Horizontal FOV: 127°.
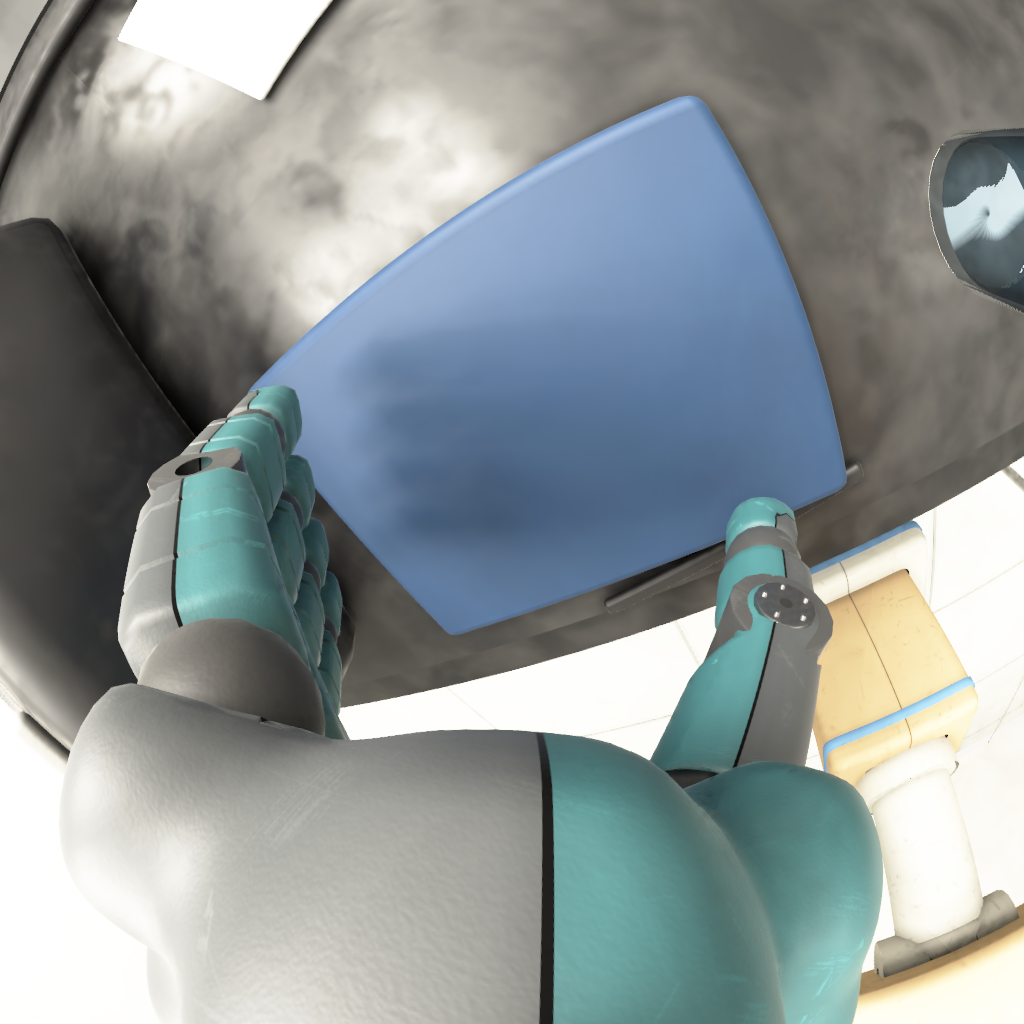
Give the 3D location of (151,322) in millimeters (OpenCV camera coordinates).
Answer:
(-230, -121, 215)

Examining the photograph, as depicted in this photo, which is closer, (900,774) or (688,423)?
(688,423)

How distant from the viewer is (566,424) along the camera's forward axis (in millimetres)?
199

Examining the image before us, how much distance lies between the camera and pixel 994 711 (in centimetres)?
171.4

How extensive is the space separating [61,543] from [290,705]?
21.1cm

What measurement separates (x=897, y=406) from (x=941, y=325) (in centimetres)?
5.4

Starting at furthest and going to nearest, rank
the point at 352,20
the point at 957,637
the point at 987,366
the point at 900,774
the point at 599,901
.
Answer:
the point at 957,637 > the point at 900,774 > the point at 987,366 > the point at 352,20 > the point at 599,901

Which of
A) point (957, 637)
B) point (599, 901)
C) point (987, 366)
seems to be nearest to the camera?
point (599, 901)

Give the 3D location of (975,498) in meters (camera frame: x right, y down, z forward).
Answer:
(1.582, -0.046, 1.011)

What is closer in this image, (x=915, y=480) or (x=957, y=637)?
(x=915, y=480)

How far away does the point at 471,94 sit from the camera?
140mm

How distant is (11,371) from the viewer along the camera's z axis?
5.07 inches

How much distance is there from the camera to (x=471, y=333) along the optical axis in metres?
0.181

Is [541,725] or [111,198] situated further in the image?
[541,725]

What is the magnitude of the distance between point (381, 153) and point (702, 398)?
18.1cm

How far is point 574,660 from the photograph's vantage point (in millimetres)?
1652

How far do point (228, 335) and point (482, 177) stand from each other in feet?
0.541

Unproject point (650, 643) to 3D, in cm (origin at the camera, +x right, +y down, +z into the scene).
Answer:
(49.2, 46.7, 154.9)

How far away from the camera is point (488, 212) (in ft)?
0.497

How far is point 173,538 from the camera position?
0.061m

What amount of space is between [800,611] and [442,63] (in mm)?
245

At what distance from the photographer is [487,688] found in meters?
1.836

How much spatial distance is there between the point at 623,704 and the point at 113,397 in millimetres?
1953
